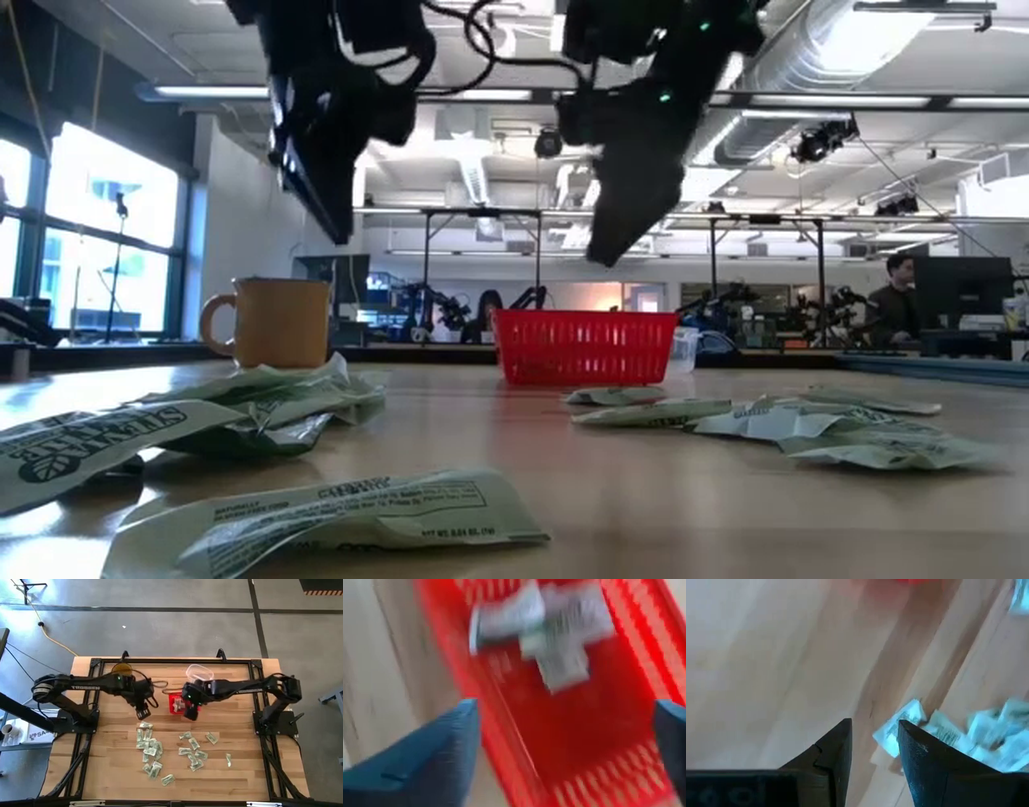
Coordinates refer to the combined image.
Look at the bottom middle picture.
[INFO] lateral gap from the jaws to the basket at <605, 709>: 3.3 cm right
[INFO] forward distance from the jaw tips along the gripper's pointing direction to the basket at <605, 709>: 8.8 cm
